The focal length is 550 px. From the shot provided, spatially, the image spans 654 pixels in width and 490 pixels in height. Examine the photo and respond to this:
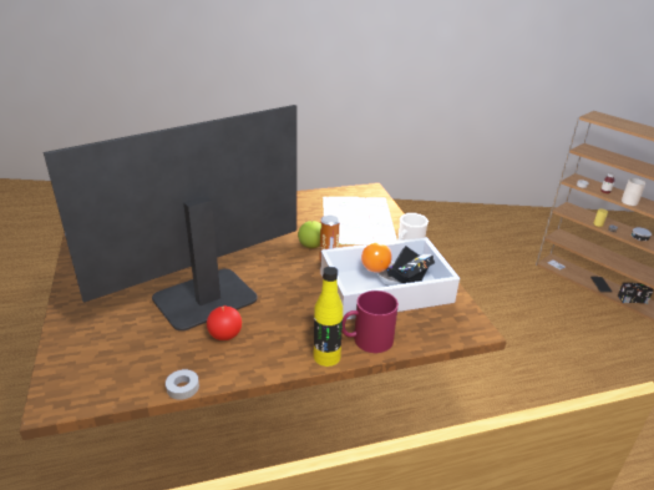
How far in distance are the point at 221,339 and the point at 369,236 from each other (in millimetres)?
614

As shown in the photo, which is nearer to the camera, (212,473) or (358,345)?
(358,345)

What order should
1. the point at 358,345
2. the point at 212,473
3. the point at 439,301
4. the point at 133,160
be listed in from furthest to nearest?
the point at 212,473, the point at 439,301, the point at 358,345, the point at 133,160

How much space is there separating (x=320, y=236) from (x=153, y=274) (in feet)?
1.49

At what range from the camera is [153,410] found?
3.574 feet

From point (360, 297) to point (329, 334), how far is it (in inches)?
5.24

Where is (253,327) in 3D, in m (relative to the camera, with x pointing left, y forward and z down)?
(0.172, 1.290, 0.193)

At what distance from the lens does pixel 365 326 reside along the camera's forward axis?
119.6 centimetres

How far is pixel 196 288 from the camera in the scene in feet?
4.33

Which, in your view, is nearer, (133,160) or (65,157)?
(65,157)

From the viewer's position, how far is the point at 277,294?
55.10 inches

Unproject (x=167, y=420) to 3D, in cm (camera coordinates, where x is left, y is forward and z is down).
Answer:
(62.1, 214.5, 68.4)

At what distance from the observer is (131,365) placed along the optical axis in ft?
3.85

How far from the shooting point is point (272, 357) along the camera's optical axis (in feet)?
3.96

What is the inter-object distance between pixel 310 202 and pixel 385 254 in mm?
519

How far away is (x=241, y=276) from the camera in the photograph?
1.46 m

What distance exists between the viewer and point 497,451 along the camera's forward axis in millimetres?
826

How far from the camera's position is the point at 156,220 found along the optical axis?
1.19m

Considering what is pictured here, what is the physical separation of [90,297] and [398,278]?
0.71 m

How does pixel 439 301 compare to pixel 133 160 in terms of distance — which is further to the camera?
pixel 439 301

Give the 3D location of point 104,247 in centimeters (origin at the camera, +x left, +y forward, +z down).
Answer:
(45.9, 114.6, 0.5)

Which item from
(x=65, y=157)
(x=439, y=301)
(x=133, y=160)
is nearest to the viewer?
(x=65, y=157)

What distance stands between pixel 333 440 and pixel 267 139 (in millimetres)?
1289
